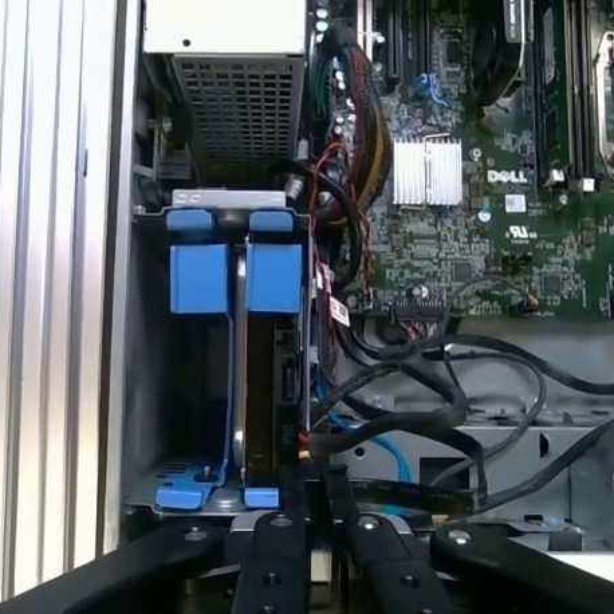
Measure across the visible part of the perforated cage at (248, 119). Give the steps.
Physical span ≈ 5.0 cm
Opposite edges: (195, 119), (298, 119)
Apparent span = 298 - 195 = 103 px
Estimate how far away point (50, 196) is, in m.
0.369
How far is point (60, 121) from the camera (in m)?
0.374
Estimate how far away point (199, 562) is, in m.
0.093
